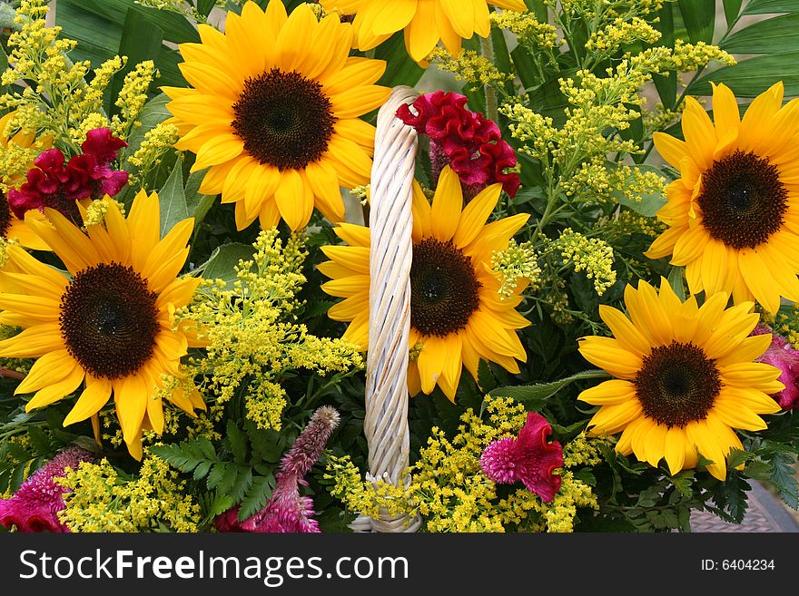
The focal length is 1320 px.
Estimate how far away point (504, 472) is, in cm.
78.7
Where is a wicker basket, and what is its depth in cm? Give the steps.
Position in the image: (390, 307)
Edges: (383, 529), (394, 90)
Span in the image = √((394 − 383)² + (529 − 90)²) = 439 px
Actual span ≈ 26.2 cm
Depth = focal length × actual span / span in the image = 1320 × 26.2 / 439 = 78.8 cm
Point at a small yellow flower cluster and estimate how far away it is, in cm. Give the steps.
Position in the image: (467, 484)
Edges: (325, 476), (586, 484)
Span in the image = √((586 − 325)² + (484 − 476)²) = 261 px
Actual span ≈ 15.9 cm
Depth = focal length × actual span / span in the image = 1320 × 15.9 / 261 = 80.4 cm
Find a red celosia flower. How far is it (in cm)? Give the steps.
Position in the image: (462, 141)
Edges: (416, 99), (516, 190)
Span in the image = √((516 − 416)² + (190 − 99)²) = 135 px
Actual span ≈ 8.4 cm
Depth = focal length × actual span / span in the image = 1320 × 8.4 / 135 = 82.1 cm
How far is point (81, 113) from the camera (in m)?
0.83
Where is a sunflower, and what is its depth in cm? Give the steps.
Position in the image: (438, 286)
Edges: (413, 186), (475, 378)
Span in the image = √((475 − 413)² + (378 − 186)²) = 202 px
Actual span ≈ 12.7 cm
Depth = focal length × actual span / span in the image = 1320 × 12.7 / 202 = 83.0 cm
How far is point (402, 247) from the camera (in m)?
0.78
